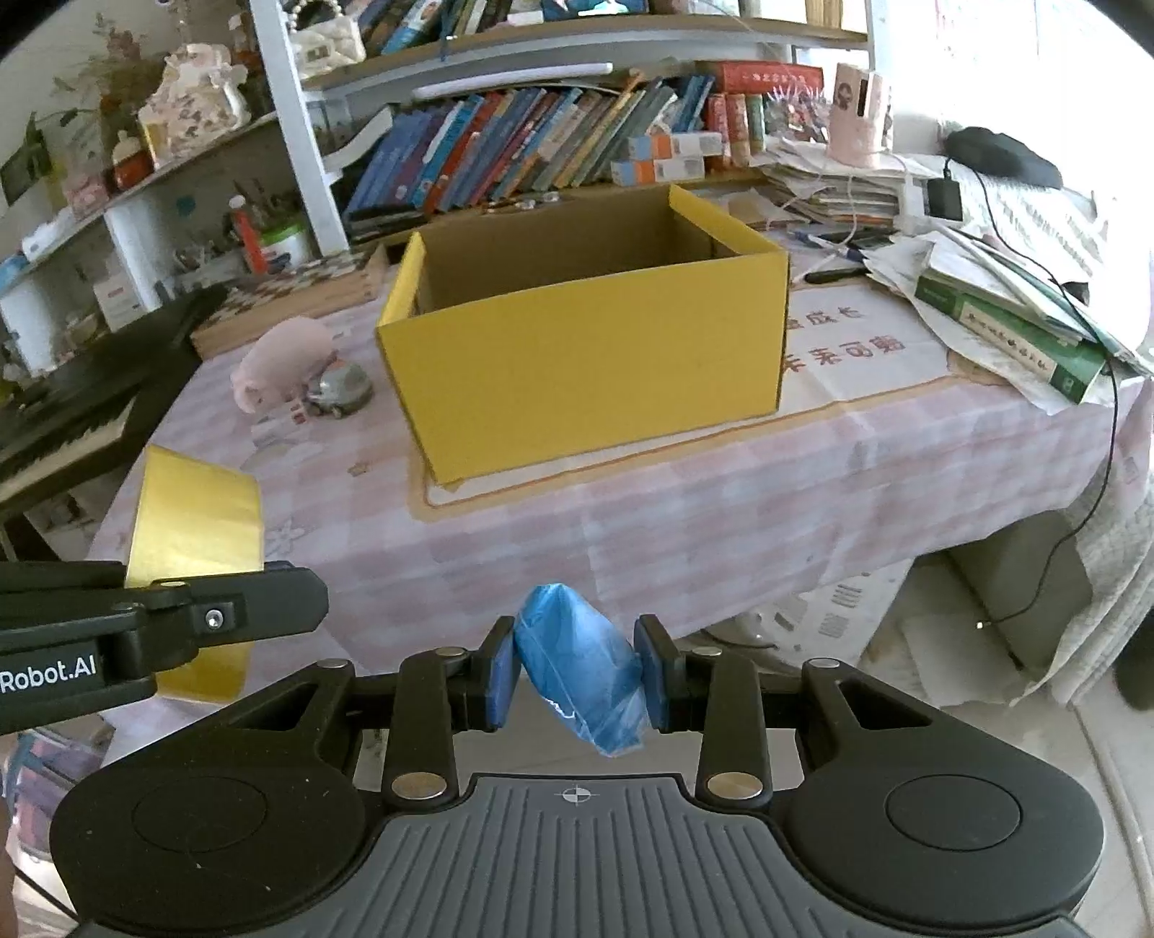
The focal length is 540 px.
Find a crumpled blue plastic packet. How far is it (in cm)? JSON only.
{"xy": [581, 664], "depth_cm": 12.3}
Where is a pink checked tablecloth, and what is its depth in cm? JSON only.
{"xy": [722, 506], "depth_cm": 33.6}
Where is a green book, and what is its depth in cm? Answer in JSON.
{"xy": [1010, 347], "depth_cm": 36.7}
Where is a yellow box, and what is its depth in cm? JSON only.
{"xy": [585, 376], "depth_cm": 30.8}
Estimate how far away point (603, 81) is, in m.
0.671
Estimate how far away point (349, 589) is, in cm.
32.7
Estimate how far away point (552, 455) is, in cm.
34.3
